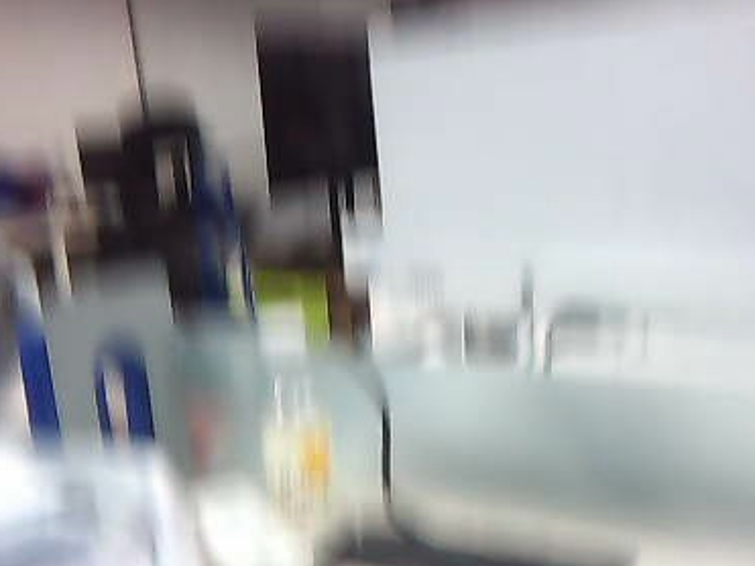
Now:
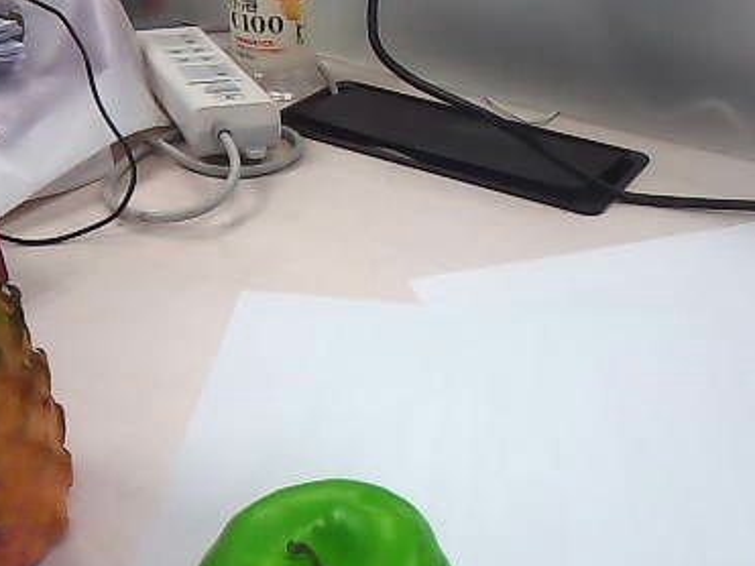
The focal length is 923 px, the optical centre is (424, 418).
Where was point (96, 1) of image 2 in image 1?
[158, 494]
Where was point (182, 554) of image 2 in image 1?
out of view
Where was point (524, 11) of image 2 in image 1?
[513, 453]
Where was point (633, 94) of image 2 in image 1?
[617, 512]
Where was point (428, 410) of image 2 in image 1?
out of view
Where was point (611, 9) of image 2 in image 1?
[585, 448]
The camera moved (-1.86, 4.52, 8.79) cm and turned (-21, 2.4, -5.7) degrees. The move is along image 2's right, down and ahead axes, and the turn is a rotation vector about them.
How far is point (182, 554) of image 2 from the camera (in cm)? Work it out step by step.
Same point in image 1: out of view, so can't triangulate
Depth by eye ≈ 35.5 cm
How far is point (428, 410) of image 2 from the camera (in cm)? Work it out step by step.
Same point in image 1: out of view, so can't triangulate
Depth by eye ≈ 43.0 cm
